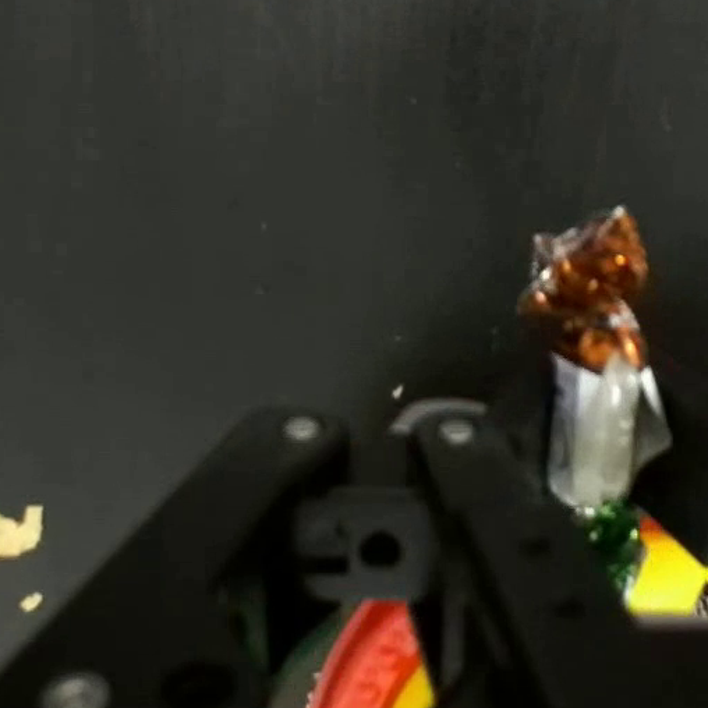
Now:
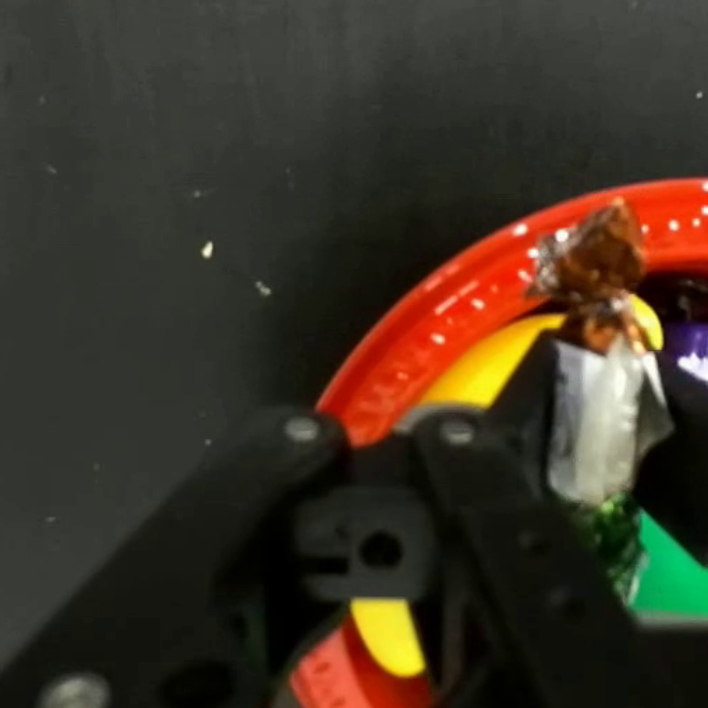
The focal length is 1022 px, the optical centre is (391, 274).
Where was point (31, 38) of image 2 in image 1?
[265, 167]
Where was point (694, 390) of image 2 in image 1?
on the gripper
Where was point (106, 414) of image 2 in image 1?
hidden
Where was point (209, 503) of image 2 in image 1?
on the gripper
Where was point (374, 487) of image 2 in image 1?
on the gripper
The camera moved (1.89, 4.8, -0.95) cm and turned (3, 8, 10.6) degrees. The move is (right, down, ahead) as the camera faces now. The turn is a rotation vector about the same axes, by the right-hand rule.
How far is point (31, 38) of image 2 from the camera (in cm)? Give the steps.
Same point in image 1: (265, 167)
Lens distortion: small
Without the rotation = (265, 167) rotated by (-3, -8, -10.6) degrees = (105, 257)
Shift in y = 257 - 38 = 219 px
Pixels from centre = 257 - 274 = -17 px
Depth = (focal length * move down - pixels from centre * move ahead) / shift = (1022 * 4.8 - (-17) * (-0.95)) / 219 = (4905.6 - 16.15) / 219 = 4889.45 / 219 = 22.3 cm
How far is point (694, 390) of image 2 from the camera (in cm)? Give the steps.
Same point in image 1: it moves with the camera, so can't triangulate
Depth ~ 13.8 cm
